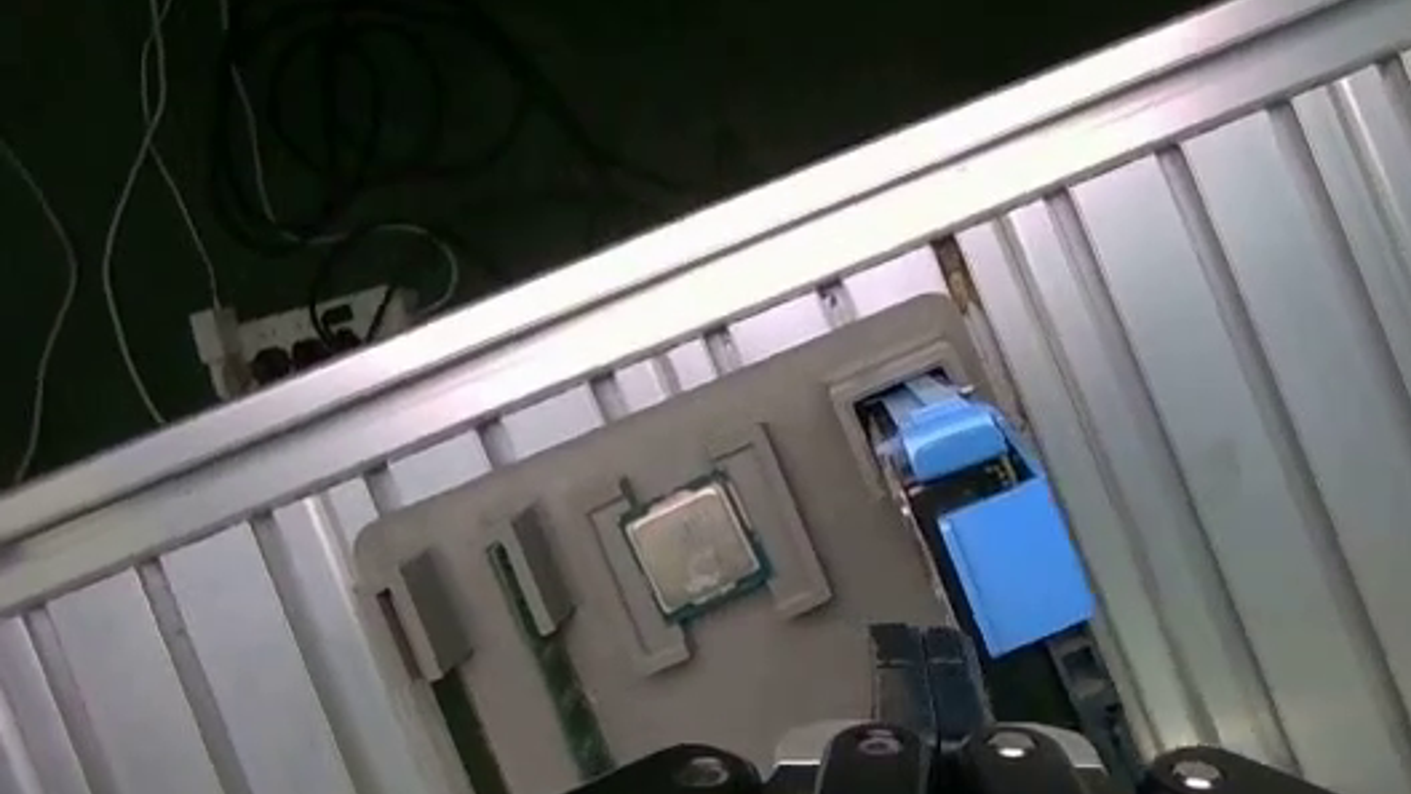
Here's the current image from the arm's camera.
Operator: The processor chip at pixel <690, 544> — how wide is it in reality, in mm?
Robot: 34 mm.
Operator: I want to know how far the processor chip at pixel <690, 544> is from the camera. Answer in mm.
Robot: 322 mm.
